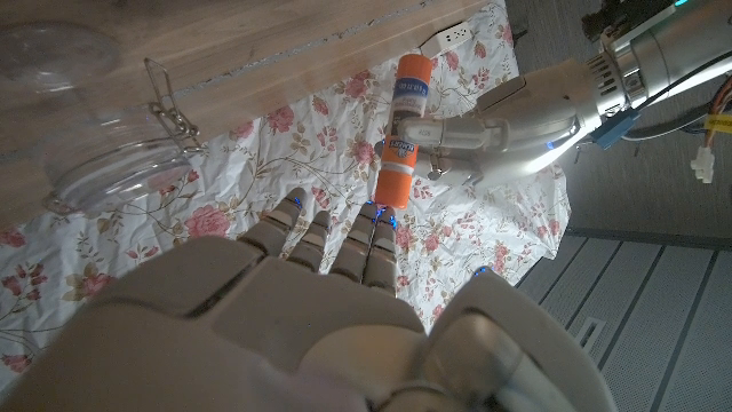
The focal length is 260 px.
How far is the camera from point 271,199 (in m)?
0.579

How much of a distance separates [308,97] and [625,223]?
2161 millimetres

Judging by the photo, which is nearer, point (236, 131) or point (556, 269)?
point (236, 131)

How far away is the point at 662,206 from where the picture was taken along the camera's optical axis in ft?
4.885

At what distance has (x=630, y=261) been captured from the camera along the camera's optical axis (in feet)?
5.232

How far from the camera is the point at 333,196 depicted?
0.628m

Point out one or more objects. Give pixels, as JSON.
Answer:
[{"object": "clear glass jar", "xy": [119, 164]}]

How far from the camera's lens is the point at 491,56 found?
82.2 centimetres

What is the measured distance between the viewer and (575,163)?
172.2 centimetres

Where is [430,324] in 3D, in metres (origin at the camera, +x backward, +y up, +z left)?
(-0.775, -0.307, -0.182)

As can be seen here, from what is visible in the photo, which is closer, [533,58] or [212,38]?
[212,38]

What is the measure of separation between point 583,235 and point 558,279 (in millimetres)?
476

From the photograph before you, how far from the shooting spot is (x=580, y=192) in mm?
1815

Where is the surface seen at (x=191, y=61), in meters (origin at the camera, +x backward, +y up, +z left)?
(-0.242, 0.134, 0.169)

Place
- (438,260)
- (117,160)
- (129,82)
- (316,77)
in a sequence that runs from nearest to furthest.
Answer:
(117,160)
(129,82)
(316,77)
(438,260)

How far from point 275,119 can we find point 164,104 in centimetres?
43.0

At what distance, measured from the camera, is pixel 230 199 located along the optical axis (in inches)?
21.65

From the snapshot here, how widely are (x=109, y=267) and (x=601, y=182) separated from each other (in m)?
2.328
